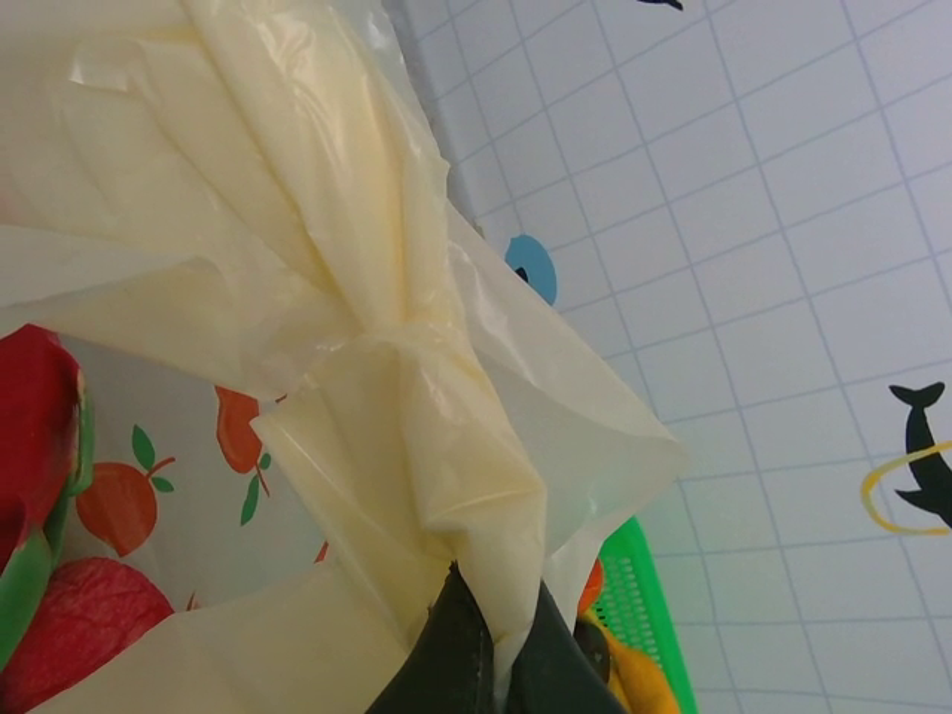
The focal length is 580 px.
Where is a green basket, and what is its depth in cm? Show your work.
Pixel: (629, 609)
Edge pixels: (612, 631), (667, 614)
Span in pixels = sqrt((667 - 612)**2 + (631 - 614)**2) = 58 px
Physical span ~ 5.1 cm
Distance from the camera = focal length * physical span / span in pixels = 580 * 5.1 / 58 = 51.0 cm
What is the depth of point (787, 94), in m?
0.492
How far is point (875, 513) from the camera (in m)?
0.494
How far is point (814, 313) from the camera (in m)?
0.502
